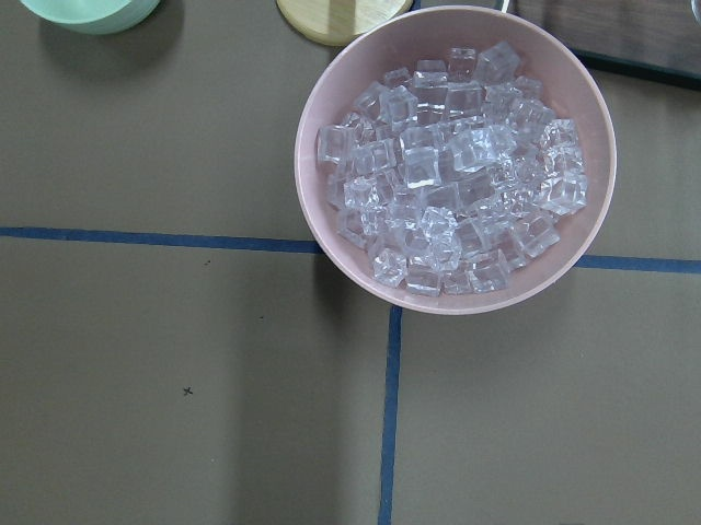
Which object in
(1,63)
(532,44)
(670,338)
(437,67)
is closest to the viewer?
(532,44)

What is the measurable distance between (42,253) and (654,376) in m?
0.514

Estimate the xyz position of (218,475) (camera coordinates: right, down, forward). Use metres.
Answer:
(-0.107, 0.173, 0.408)

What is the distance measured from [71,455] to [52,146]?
0.878ft

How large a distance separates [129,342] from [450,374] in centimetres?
26.7

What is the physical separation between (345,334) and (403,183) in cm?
13.4

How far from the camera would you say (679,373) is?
1.280 ft

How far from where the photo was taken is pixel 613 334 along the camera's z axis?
39.7 cm

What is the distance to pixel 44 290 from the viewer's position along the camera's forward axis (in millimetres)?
435

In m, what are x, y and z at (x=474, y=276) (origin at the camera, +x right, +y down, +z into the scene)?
(0.086, 0.011, 0.354)

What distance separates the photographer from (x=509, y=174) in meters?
0.352

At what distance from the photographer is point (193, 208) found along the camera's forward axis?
433 mm

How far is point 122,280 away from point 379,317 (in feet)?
0.724

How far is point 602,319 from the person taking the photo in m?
0.398

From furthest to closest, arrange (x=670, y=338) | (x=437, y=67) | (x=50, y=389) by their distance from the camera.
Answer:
(x=50, y=389)
(x=670, y=338)
(x=437, y=67)

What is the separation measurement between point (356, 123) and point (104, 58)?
252 millimetres

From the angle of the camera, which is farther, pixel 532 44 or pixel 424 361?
pixel 424 361

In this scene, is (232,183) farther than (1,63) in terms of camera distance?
No

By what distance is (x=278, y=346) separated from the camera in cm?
41.5

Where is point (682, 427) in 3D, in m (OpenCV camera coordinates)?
(0.253, 0.128, 0.386)

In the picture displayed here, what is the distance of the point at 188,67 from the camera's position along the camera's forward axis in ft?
1.464

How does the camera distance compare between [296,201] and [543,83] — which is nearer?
[543,83]

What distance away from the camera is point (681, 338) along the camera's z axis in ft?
1.289
